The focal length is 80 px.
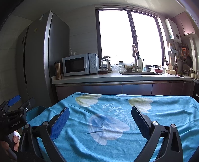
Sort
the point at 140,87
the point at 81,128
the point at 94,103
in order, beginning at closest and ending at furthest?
the point at 81,128
the point at 94,103
the point at 140,87

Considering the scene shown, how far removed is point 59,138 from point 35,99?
92.6cm

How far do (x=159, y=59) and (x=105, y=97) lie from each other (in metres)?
1.546

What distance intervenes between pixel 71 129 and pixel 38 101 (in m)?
0.896

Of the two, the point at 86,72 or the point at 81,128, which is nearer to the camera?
the point at 81,128

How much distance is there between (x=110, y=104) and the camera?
375 mm

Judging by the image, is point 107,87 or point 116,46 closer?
point 107,87

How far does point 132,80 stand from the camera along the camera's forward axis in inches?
26.23

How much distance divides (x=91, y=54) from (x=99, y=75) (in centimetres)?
27.2

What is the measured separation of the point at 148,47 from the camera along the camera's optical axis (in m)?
1.138

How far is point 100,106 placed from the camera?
362 mm

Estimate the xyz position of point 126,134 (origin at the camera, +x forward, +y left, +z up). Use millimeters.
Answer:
(188, -80, -145)

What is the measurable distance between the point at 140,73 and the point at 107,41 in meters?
0.793

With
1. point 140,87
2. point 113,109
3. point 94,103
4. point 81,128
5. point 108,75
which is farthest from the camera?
point 108,75

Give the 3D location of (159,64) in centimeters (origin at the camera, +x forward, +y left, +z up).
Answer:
(118.4, -123.3, 46.4)

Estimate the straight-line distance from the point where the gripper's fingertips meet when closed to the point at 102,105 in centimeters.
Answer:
25.3

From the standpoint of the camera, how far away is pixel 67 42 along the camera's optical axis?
106.4cm

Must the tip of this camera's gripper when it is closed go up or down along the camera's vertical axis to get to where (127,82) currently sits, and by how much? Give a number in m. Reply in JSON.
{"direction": "up", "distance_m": 0.067}

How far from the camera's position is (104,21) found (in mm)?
1068

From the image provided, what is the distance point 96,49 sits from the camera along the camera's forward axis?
3.763ft

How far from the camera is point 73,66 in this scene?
88.3cm

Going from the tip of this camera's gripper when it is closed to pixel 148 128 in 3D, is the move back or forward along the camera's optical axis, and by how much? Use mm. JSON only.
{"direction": "back", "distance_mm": 69}

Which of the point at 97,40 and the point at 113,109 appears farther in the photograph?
the point at 97,40

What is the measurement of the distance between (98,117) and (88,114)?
0.156 feet

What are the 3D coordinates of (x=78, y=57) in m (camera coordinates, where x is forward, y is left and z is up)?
(0.826, 0.254, 0.338)

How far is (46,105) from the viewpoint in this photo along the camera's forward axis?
74.0cm

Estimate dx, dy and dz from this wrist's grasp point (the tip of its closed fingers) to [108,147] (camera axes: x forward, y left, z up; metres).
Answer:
(0.021, -0.020, -0.123)
